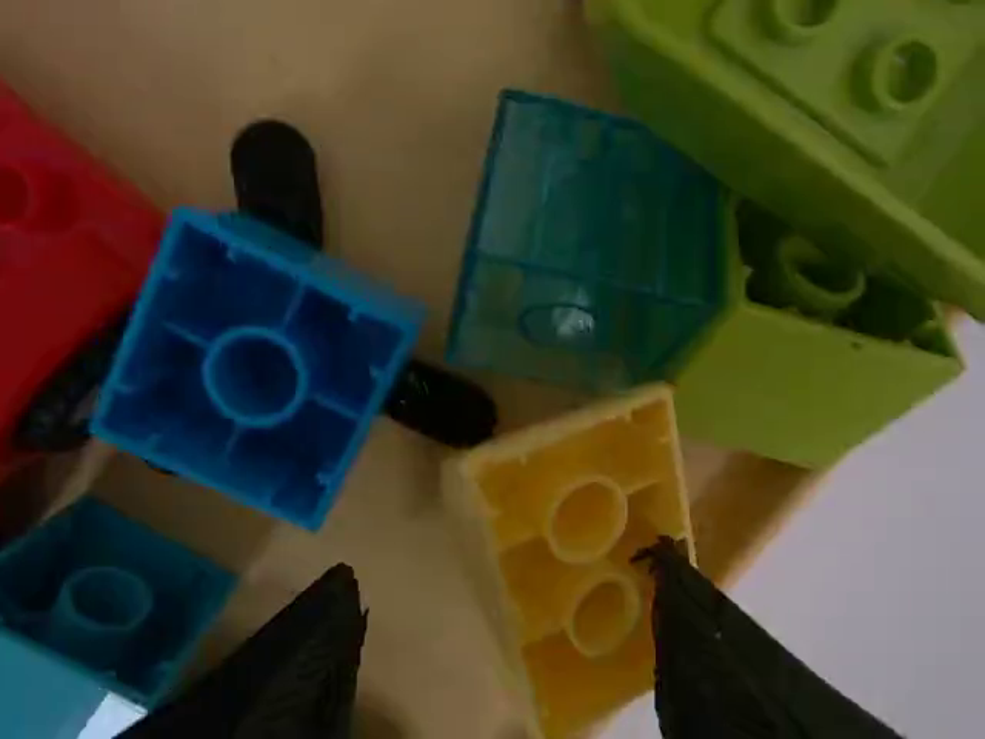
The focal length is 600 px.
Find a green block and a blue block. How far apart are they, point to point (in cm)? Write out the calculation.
Green block: at (799, 370), depth ≈ 7.8 cm
Blue block: at (254, 379), depth ≈ 8.3 cm
Gap in the image plane ≈ 7.3 cm
Depth gap = 8.3 − 7.8 = 0.5 cm
Straight-line distance = √(gap in the image plane² + depth gap²) = √(7.3² + 0.5²) = 7.3 cm
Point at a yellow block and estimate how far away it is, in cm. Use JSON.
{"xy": [587, 565], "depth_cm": 8.9}
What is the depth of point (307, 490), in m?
0.084
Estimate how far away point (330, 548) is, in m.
0.113
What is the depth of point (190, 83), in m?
0.092
